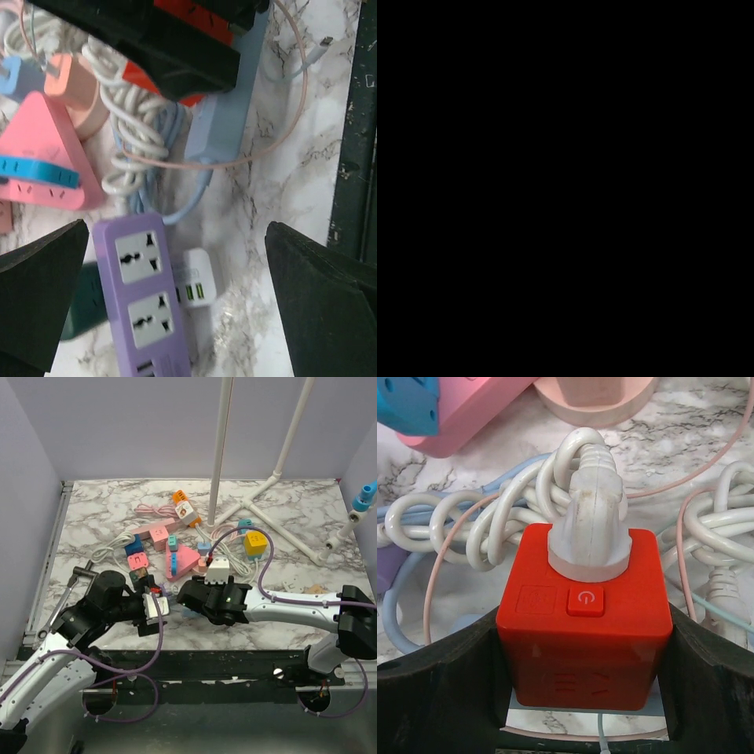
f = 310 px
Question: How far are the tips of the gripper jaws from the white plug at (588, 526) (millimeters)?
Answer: 59 millimetres

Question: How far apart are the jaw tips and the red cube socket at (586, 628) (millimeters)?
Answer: 52 millimetres

